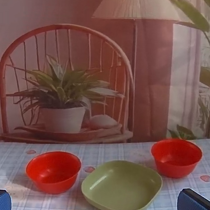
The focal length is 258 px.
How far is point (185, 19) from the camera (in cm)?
65.2
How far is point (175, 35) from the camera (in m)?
0.676
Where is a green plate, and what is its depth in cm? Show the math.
Location: (122, 188)
Edges: (91, 172), (152, 201)
Apparent size = √((152 - 91)² + (201 - 172)²) = 68 px
Physical size ≈ 14.3 cm
Distance = focal length · physical size / apparent size = 258 · 14.3 / 68 = 54.3 cm
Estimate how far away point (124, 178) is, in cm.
55.5
